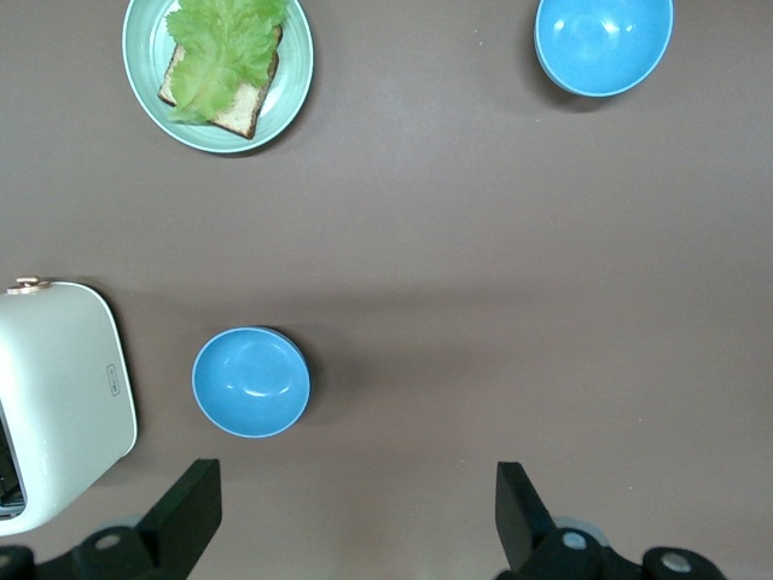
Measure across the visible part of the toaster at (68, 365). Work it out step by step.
Actual size ≈ 24.2 cm
Opposite edges: (68, 282), (68, 504)
Size in pixels = 504 - 282 = 222 px
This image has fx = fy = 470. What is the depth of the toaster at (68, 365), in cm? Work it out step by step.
Distance = focal length * actual size / size in pixels = 470 * 24.2 / 222 = 51.2 cm
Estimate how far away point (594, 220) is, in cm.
54.3
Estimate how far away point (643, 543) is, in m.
0.64
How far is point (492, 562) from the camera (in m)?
0.65
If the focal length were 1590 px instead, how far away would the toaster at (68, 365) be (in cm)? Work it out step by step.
Distance = focal length * actual size / size in pixels = 1590 * 24.2 / 222 = 173.3 cm
